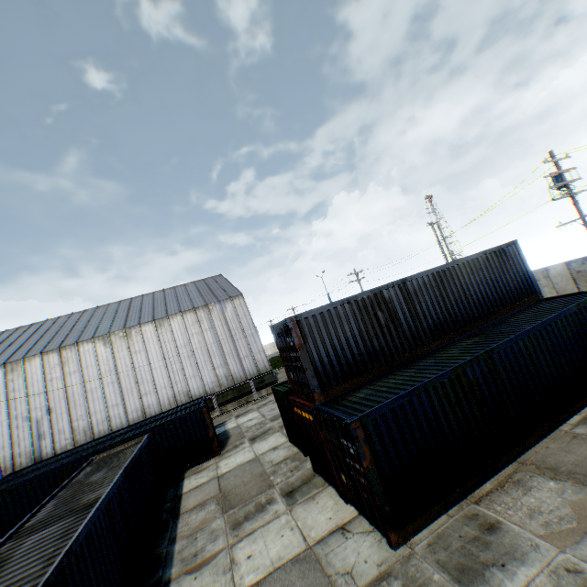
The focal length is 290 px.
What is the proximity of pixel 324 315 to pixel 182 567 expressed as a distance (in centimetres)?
879

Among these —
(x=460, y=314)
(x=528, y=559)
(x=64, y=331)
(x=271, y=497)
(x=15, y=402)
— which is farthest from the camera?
(x=64, y=331)

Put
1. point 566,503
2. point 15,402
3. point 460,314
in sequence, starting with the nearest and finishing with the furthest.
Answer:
point 566,503, point 460,314, point 15,402

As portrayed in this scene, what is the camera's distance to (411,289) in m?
11.7

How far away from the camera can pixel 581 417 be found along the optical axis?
359 inches

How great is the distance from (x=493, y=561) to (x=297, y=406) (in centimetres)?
665

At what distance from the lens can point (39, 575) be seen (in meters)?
5.47

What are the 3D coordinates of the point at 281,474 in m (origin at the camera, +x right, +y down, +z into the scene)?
(-0.52, 7.61, 12.34)

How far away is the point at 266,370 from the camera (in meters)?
32.2

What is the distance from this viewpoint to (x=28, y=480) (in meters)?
14.7

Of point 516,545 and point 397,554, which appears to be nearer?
point 516,545

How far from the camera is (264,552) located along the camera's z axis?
8211mm

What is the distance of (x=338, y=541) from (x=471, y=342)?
7.82 m

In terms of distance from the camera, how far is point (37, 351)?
2880 centimetres

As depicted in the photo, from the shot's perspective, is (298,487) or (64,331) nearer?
(298,487)

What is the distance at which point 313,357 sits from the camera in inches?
390

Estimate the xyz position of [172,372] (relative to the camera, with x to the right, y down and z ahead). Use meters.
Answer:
(-12.34, 8.12, 30.03)

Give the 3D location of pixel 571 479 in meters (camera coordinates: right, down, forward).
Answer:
(6.65, 4.44, 7.01)

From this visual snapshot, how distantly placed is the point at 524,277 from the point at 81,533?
18.2m

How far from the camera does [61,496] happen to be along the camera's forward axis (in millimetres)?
9898

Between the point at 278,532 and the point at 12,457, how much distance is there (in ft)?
94.1

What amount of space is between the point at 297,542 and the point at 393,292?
8.56m
